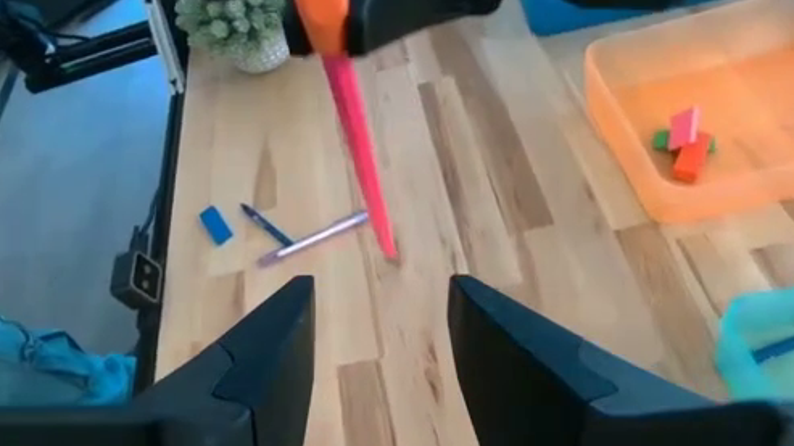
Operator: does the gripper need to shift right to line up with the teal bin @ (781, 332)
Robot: yep
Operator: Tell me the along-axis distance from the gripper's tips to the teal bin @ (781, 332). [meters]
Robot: In the pointing direction, the distance still to close between the jaws and the teal bin @ (781, 332) is 0.234 meters.
